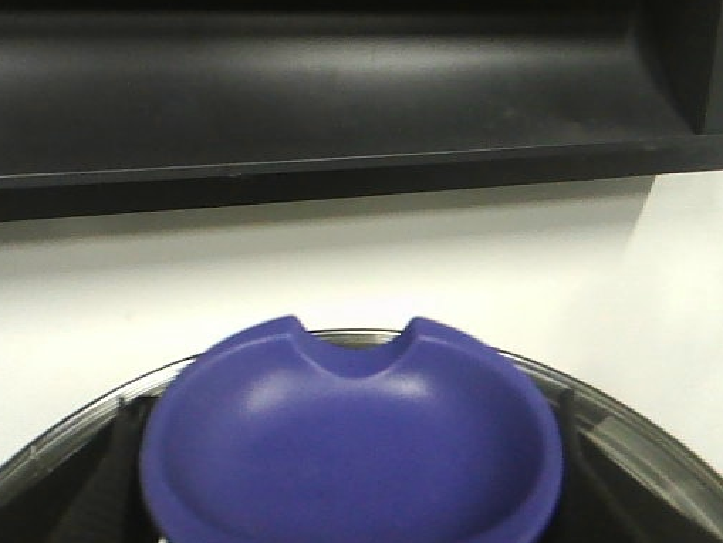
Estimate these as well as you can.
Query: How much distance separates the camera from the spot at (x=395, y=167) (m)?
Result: Estimated at 0.379 metres.
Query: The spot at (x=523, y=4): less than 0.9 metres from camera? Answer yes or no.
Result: yes
